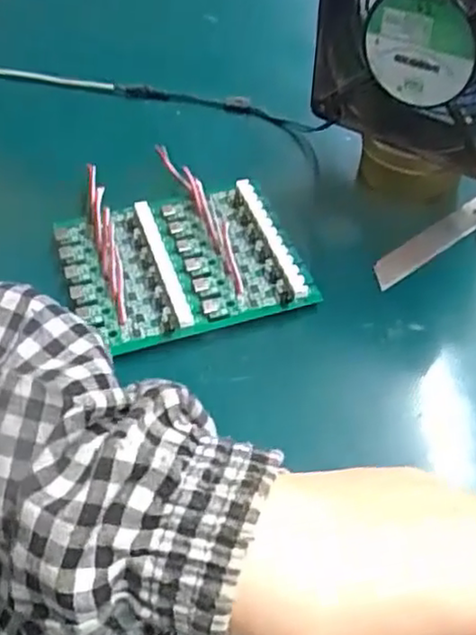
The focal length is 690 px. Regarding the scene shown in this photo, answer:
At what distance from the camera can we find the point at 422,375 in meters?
0.344

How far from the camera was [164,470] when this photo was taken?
0.195 m

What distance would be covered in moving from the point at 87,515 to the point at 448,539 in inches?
4.08

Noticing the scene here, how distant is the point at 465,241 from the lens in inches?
15.65

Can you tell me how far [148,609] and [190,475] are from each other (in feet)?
0.130

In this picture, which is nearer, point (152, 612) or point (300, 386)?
point (152, 612)

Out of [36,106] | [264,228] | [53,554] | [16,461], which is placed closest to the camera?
[53,554]

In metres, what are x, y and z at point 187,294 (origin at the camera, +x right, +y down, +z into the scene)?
(-0.027, -0.012, 0.363)

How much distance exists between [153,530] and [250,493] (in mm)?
29

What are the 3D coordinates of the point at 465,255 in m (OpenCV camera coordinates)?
(0.129, -0.034, 0.391)

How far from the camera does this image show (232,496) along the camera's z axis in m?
0.192

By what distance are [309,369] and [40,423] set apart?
166 millimetres

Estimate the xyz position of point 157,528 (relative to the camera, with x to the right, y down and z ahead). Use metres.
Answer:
(-0.023, 0.059, 0.188)

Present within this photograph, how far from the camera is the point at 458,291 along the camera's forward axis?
1.228 feet

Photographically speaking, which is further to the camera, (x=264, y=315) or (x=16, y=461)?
(x=264, y=315)

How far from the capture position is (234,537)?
0.184m

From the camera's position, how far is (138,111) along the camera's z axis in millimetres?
504

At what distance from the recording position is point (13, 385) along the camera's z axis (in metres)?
0.215

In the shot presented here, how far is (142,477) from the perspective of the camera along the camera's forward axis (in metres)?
0.194

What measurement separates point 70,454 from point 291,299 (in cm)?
18.4

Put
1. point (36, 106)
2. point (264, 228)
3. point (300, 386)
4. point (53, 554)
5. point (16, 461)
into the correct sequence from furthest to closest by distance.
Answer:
point (36, 106)
point (264, 228)
point (300, 386)
point (16, 461)
point (53, 554)

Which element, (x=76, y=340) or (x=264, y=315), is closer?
(x=76, y=340)

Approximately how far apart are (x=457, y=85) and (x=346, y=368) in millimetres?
155
